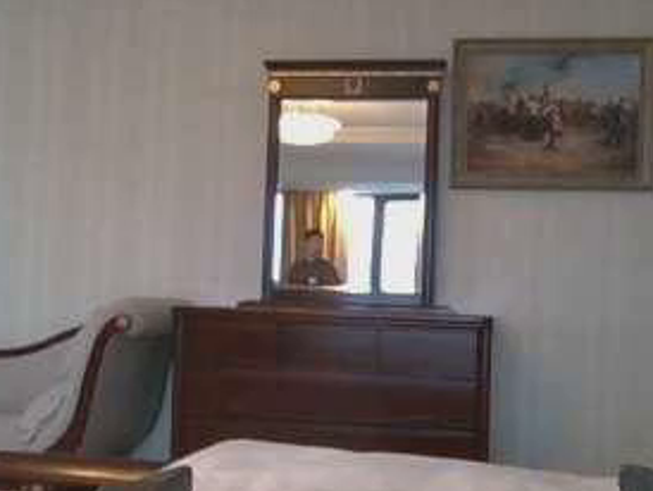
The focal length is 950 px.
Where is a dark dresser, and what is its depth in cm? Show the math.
Position in the image: (365, 377)
Opposite edges: (175, 379), (487, 382)
Size in pixels = sqrt((487 - 175)^2 + (382 - 379)^2) = 312 px
Actual size ≈ 107.8 cm
Depth = focal length * actual size / size in pixels = 950 * 107.8 / 312 = 328.2 cm
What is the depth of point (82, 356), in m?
3.105
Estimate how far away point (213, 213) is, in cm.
375.4
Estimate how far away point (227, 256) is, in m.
3.741
